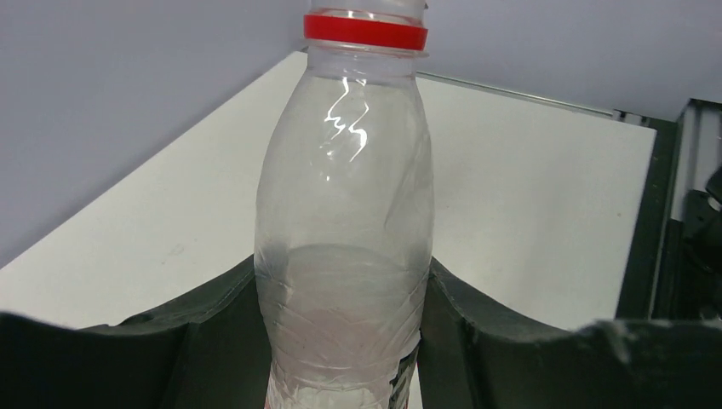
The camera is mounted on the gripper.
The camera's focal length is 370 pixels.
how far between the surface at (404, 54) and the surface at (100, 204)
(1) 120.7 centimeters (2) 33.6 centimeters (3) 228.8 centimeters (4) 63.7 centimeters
4
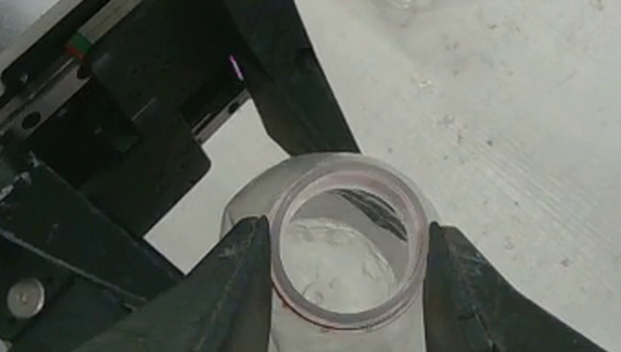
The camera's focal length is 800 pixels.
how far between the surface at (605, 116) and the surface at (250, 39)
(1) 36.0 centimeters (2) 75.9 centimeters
1
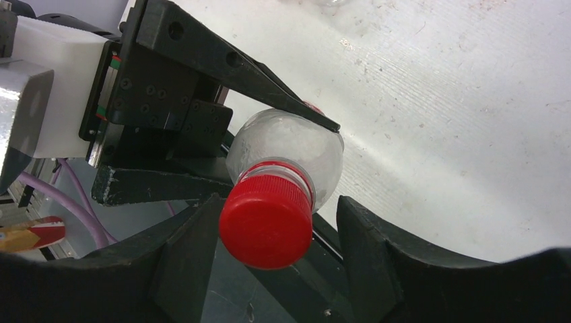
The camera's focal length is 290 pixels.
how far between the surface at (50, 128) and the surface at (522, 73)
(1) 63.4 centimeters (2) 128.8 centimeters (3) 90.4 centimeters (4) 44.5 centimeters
4
